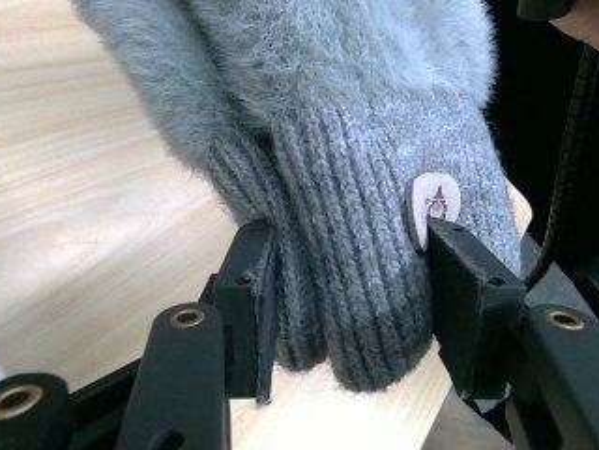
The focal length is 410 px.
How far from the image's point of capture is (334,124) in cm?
8.8

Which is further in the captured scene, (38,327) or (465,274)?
(38,327)

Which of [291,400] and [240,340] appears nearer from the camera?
[240,340]

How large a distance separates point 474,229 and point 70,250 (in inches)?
8.75

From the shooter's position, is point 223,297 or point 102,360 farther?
point 102,360

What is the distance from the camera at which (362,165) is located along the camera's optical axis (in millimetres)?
87

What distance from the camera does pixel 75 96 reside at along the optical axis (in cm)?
28.8

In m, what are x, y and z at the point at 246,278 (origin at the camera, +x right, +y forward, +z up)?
(-0.010, 0.074, -0.010)

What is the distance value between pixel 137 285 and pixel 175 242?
3.7 centimetres

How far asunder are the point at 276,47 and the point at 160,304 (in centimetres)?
19.4

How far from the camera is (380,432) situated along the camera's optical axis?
0.26 meters

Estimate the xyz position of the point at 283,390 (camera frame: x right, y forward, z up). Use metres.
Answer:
(-0.010, 0.250, -0.102)

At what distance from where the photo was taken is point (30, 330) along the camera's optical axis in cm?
20.8

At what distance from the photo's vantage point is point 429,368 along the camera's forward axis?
0.31 metres

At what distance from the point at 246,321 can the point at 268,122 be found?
0.04 m

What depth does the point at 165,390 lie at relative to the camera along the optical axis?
0.05m

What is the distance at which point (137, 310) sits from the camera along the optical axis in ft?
0.78

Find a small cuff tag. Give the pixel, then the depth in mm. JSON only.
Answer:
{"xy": [437, 205], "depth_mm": 93}
